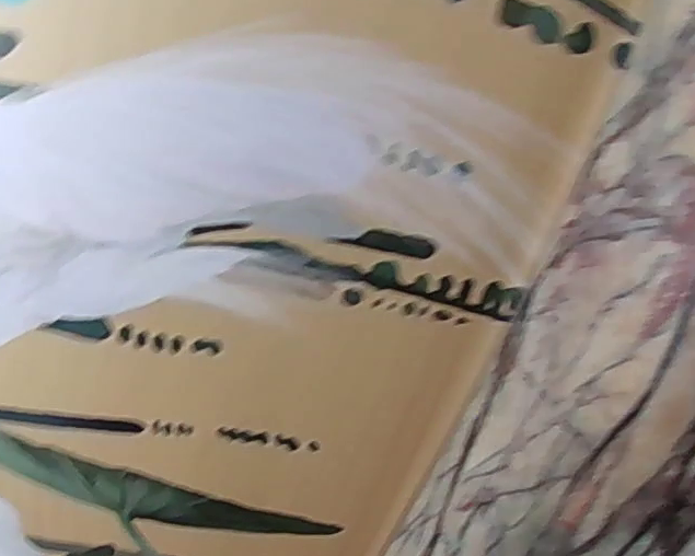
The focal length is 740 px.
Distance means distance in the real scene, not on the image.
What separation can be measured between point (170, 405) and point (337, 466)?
0.149 meters

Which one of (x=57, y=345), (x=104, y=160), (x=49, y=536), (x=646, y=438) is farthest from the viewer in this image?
(x=49, y=536)

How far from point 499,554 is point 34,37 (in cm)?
41.4

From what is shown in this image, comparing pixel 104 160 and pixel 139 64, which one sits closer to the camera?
pixel 139 64

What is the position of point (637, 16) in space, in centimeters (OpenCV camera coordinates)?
(17.8, -16.2, 39.8)

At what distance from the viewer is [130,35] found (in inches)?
15.17

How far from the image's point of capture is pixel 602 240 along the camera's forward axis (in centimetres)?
39.1

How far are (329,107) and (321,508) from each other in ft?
1.182

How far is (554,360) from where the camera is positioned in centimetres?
41.8

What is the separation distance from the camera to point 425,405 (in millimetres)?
563

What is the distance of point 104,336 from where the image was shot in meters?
0.498

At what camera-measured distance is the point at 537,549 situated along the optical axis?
386 millimetres

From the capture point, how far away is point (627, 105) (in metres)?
0.381

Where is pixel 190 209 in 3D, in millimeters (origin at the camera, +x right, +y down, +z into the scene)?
(-96, -43, 451)

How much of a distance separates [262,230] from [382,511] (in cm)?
30.1

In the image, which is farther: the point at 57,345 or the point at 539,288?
the point at 57,345

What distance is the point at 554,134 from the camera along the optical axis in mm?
443

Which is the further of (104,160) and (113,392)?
(113,392)

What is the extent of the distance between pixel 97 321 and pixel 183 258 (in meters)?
0.081

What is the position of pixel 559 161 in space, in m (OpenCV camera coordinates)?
(0.136, -0.076, 0.454)

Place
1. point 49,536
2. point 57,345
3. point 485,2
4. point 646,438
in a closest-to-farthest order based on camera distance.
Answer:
1. point 646,438
2. point 485,2
3. point 57,345
4. point 49,536

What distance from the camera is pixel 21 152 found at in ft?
1.363

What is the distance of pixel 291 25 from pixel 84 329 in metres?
0.255
